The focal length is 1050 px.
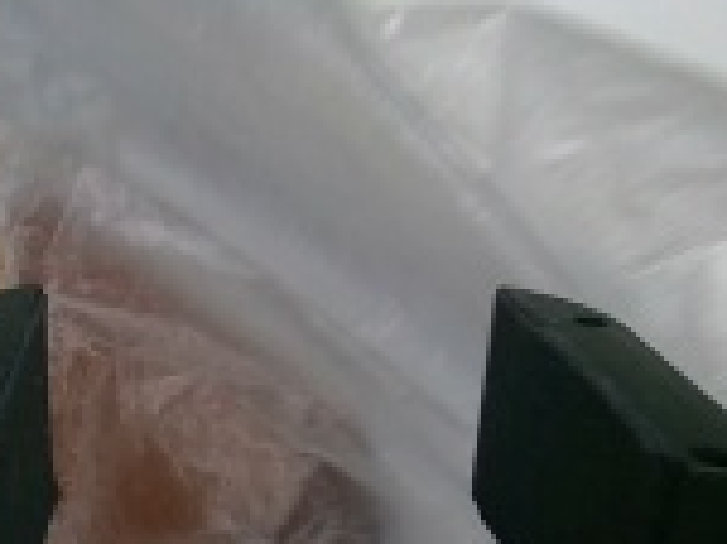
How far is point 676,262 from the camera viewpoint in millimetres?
236

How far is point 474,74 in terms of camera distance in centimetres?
26.5

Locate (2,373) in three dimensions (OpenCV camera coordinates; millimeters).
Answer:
(-30, 8, 84)

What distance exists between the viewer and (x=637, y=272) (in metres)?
0.23

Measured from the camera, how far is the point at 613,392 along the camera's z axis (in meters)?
0.09

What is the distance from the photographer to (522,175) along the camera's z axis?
0.25 metres

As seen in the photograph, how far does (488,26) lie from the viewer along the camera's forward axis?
275 millimetres

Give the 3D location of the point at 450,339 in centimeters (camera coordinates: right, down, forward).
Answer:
(1.6, 1.4, 21.5)

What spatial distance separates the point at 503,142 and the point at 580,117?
2.0 centimetres

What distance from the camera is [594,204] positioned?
0.24 meters

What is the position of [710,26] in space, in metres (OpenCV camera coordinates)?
(0.085, -0.061, 0.286)

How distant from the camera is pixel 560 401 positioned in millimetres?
94

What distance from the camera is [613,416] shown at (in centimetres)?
8.6
